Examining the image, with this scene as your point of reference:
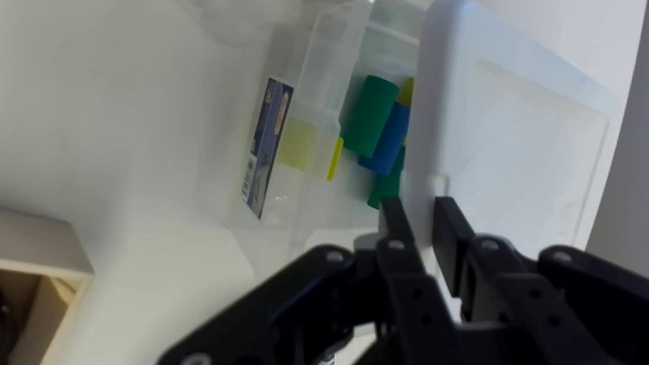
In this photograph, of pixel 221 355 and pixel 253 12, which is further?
pixel 253 12

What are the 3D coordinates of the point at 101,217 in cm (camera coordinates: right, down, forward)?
(-13.4, 2.1, 26.7)

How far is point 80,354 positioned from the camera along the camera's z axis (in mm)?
287

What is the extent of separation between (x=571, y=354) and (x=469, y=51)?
4.83 inches

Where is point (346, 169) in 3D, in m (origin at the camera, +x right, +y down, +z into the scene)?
(0.019, -0.011, 0.368)

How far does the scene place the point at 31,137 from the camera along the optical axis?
233mm

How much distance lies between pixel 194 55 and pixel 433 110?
16.6cm

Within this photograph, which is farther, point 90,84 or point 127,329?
point 127,329

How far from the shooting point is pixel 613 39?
1.954 feet

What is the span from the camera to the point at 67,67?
23.2 centimetres

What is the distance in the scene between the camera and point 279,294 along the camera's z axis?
0.343 ft

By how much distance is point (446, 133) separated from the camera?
0.165 metres

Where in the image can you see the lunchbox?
[325, 59]

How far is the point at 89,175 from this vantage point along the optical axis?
0.255m

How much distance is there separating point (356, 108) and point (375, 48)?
0.057 metres

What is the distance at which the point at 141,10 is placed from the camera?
243 mm

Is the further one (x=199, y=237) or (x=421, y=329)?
(x=199, y=237)

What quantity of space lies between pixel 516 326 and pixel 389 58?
301 millimetres
